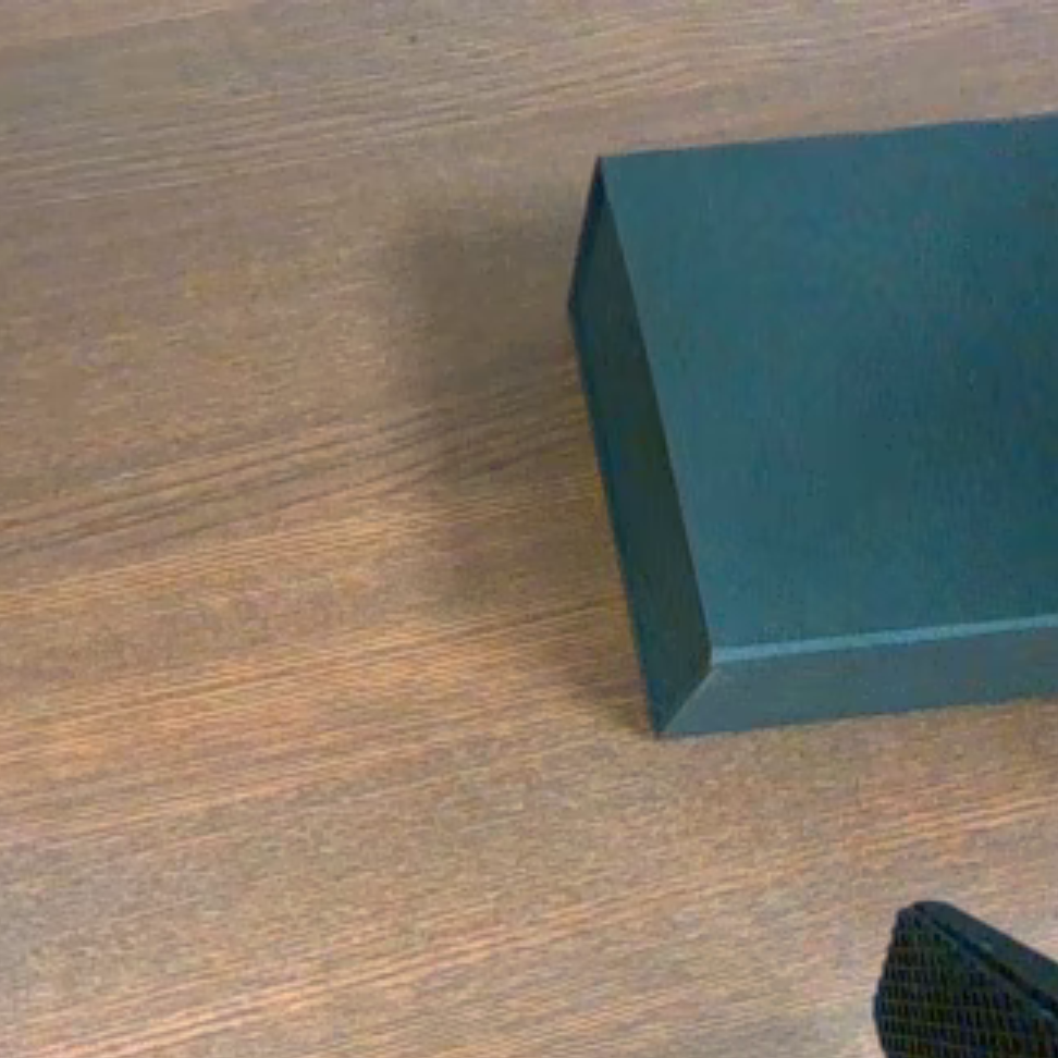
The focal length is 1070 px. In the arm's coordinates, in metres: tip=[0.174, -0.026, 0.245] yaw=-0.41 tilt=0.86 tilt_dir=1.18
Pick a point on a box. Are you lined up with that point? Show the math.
Box: at (991, 484)
Spot straight below the gripper: (405, 1020)
Offset right in the image ≈ 0.171 m
Offset up in the image ≈ 0.142 m
Image right, in the arm's axes = (cos(yaw), sin(yaw)) = (cos(-0.41), sin(-0.41)) = (0.917, -0.399)
Image up, in the arm's axes = (-sin(yaw), cos(yaw)) = (0.399, 0.917)
Move = offset right × image right + offset up × image up = 0.171 × (0.917, -0.399) + 0.142 × (0.399, 0.917) = (0.213, 0.062) m
New position = tip + move = (0.174, -0.026) + (0.213, 0.062) = (0.387, 0.036) m
Length of the move = √(0.213² + 0.062²) = 0.222 m
Lined up (within 0.02 m)? 0.222 ≥ 0.02, so no
